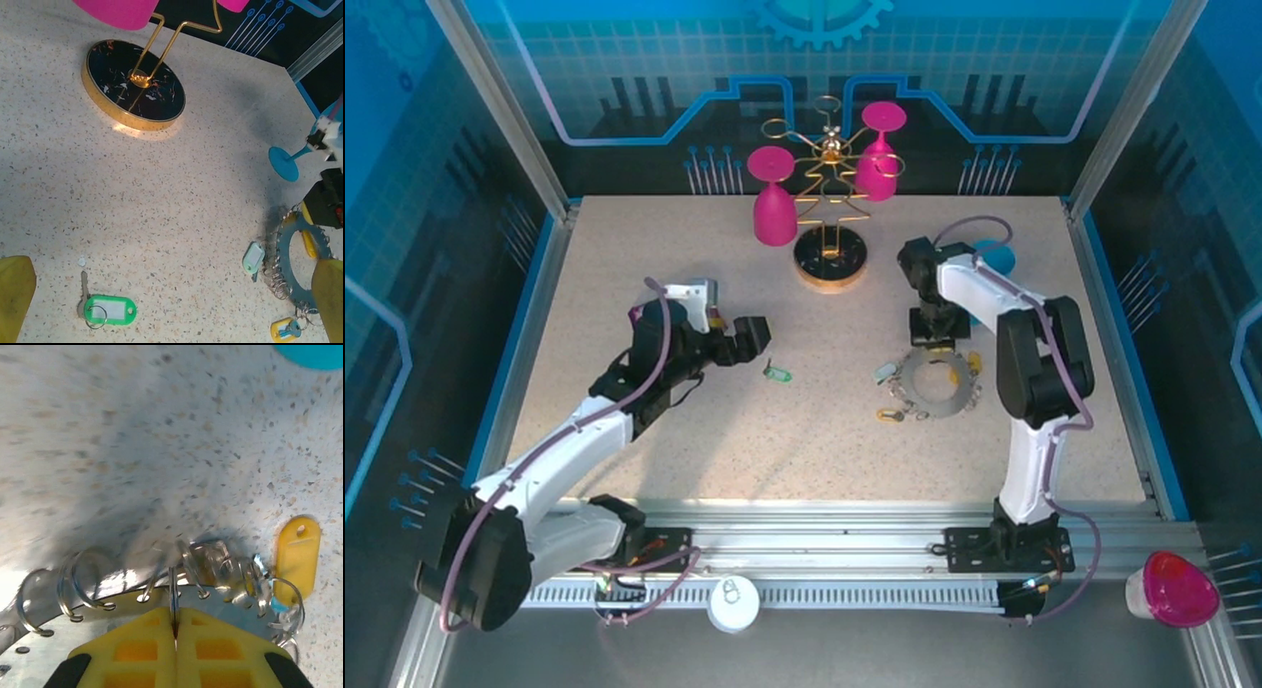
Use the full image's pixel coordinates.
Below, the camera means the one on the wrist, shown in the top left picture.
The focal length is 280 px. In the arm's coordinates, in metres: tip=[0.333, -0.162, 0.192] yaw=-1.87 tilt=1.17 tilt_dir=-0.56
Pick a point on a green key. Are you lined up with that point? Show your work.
Green key: at (109, 310)
Spot straight below the gripper: (55, 328)
Gap right in the image: about 0.043 m
Gap up in the image: about 0.017 m
Image right, in the arm's axes = (cos(yaw), sin(yaw)) = (cos(-1.87), sin(-1.87)) = (-0.295, -0.956)
Image up, in the arm's axes = (-sin(yaw), cos(yaw)) = (0.956, -0.295)
Move = gap right * image right + gap up * image up = 0.043 * (-0.295, -0.956) + 0.017 * (0.956, -0.295) = (0.004, -0.046) m
Target = tip + move = (0.333, -0.162) + (0.004, -0.046) = (0.337, -0.208) m
Length of the move = sqrt(0.004^2 + (-0.046)^2) = 0.046 m
Lined up (within 0.02 m)? 0.046 >= 0.02, so no
